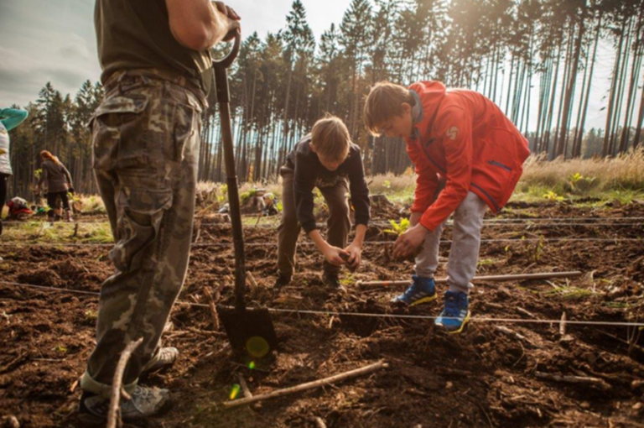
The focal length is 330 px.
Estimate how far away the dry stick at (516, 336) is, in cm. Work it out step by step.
Endpoints: (495, 325), (541, 347)
Real size: about 30.3 cm
Apparent size = sqrt((541 - 495)^2 + (347 - 325)^2) = 51 px
Depth = focal length * real size / apparent size = 330 * 30.3 / 51 = 196.1 cm
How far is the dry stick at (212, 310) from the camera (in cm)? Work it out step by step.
Endpoints: (206, 286), (218, 329)
Real size: about 30.6 cm
Apparent size = sqrt((218 - 206)^2 + (329 - 286)^2) = 45 px
Depth = focal length * real size / apparent size = 330 * 30.6 / 45 = 224.4 cm
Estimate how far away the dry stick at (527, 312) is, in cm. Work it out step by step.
Endpoints: (515, 307), (538, 318)
Real size: about 17.1 cm
Apparent size = sqrt((538 - 515)^2 + (318 - 307)^2) = 25 px
Depth = focal length * real size / apparent size = 330 * 17.1 / 25 = 225.7 cm
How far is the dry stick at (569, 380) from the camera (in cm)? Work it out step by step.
Endpoints: (534, 372), (611, 385)
Real size: about 36.5 cm
Apparent size = sqrt((611 - 534)^2 + (385 - 372)^2) = 78 px
Depth = focal length * real size / apparent size = 330 * 36.5 / 78 = 154.4 cm
